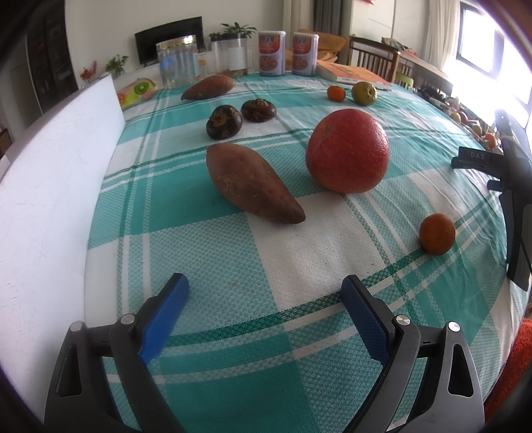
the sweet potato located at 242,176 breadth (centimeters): 3.5
